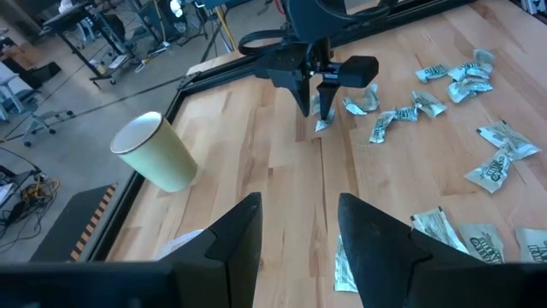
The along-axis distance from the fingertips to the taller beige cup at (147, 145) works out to 11.6 in.
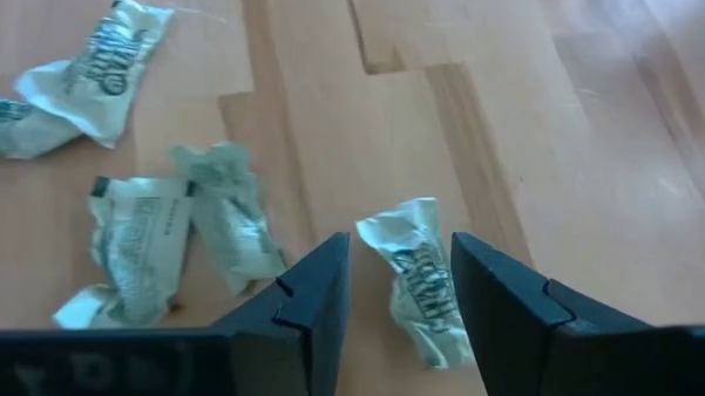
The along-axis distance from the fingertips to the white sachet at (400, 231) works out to 0.7 in.
